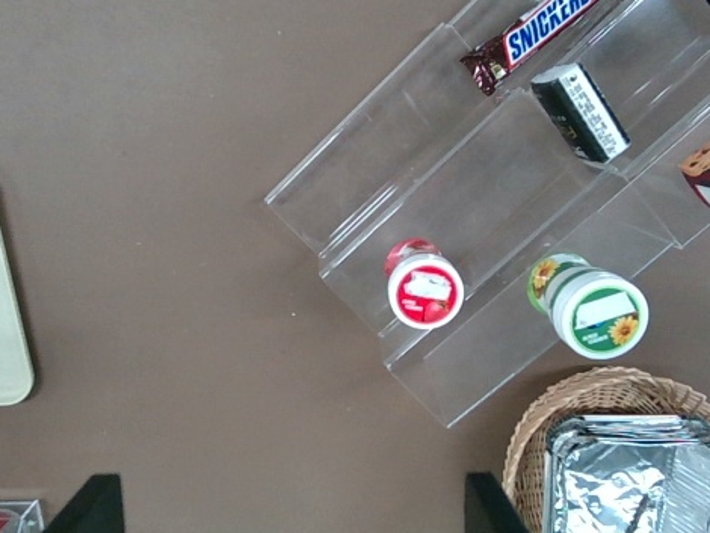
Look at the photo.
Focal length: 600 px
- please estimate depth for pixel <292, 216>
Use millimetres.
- approx. 579 millimetres
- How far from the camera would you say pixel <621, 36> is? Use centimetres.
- approx. 53.7 centimetres
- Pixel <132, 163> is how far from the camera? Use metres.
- approx. 0.568 metres
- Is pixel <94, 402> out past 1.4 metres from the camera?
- no
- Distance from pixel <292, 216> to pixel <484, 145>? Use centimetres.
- approx. 19.3 centimetres
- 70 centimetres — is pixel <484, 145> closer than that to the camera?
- yes
